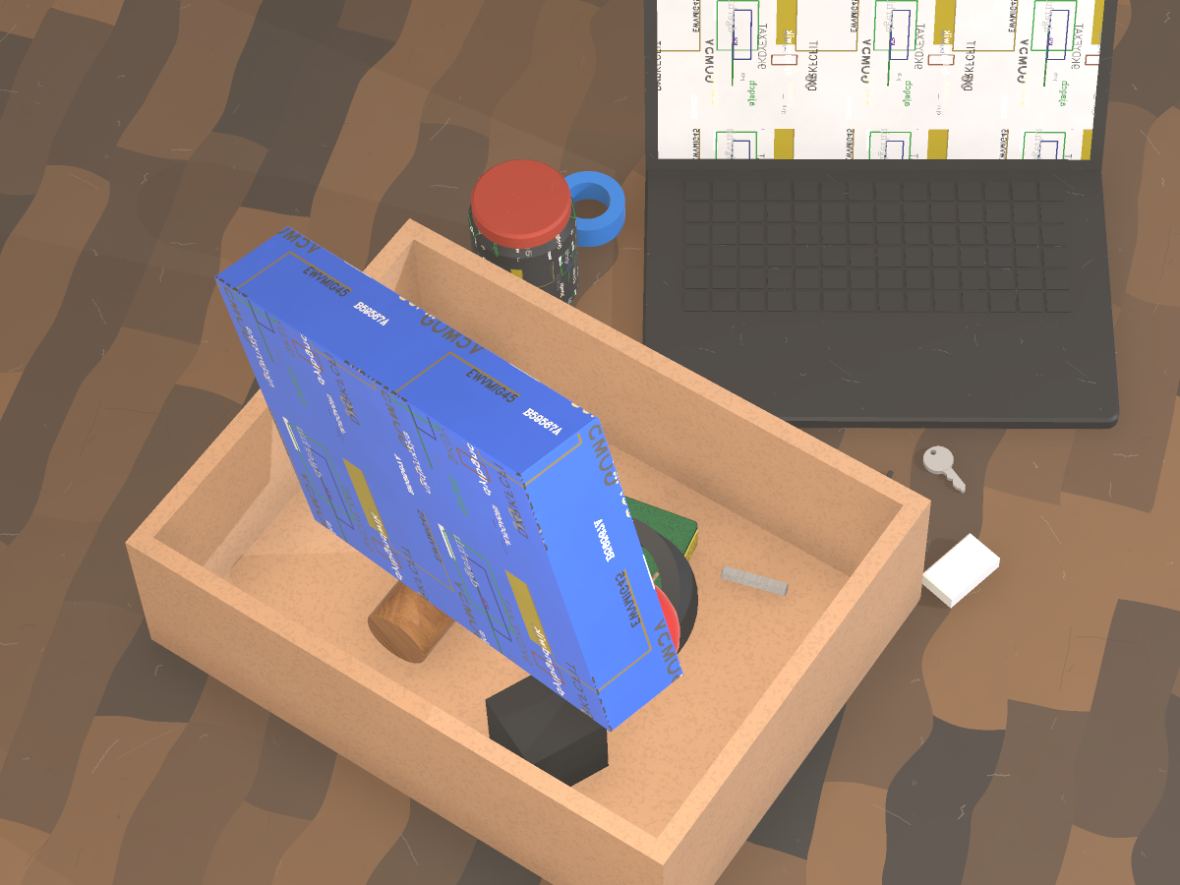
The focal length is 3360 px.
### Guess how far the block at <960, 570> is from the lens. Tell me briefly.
7.2 feet, roughly.

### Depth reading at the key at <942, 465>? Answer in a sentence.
It's about 7.3 feet away.

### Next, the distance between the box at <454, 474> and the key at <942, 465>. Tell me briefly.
About 1.5 feet apart.

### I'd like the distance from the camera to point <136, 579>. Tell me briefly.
7.0 feet, roughly.

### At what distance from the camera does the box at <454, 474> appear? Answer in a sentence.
The camera is 6.2 feet from the box at <454, 474>.

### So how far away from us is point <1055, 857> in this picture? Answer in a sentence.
Point <1055, 857> sits about 6.8 feet away.

